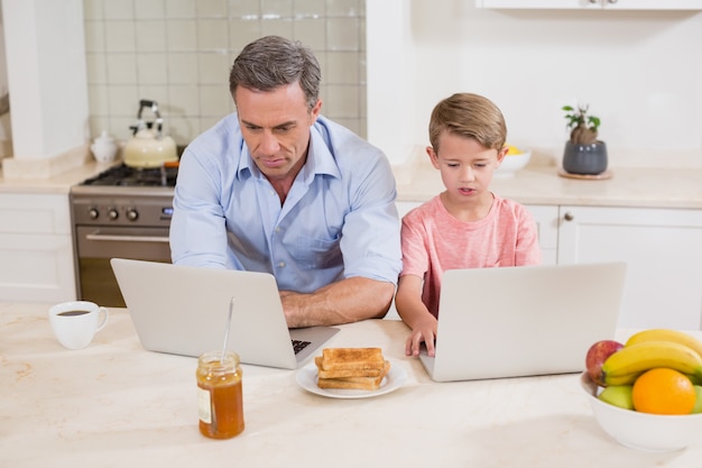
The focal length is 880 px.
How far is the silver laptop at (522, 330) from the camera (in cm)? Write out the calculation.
Edge pixels: (437, 326), (617, 317)
Real size ≈ 33.2 cm
Apparent size = sqrt((617 - 437)^2 + (326 - 317)^2) = 180 px
Distance from the camera = focal length * real size / apparent size = 880 * 33.2 / 180 = 162.3 cm
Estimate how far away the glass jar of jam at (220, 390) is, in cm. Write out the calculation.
Edge pixels: (217, 351), (221, 439)
Real size ≈ 14.4 cm
Apparent size = sqrt((221 - 217)^2 + (439 - 351)^2) = 88 px
Distance from the camera = focal length * real size / apparent size = 880 * 14.4 / 88 = 144.0 cm
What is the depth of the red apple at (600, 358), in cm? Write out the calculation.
Edge pixels: (615, 340), (592, 381)
Real size ≈ 7.4 cm
Apparent size = sqrt((615 - 592)^2 + (381 - 340)^2) = 47 px
Distance from the camera = focal length * real size / apparent size = 880 * 7.4 / 47 = 138.6 cm
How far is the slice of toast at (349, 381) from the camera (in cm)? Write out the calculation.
Edge pixels: (318, 386), (389, 369)
Real size ≈ 13.4 cm
Apparent size = sqrt((389 - 318)^2 + (386 - 369)^2) = 73 px
Distance from the camera = focal length * real size / apparent size = 880 * 13.4 / 73 = 161.5 cm
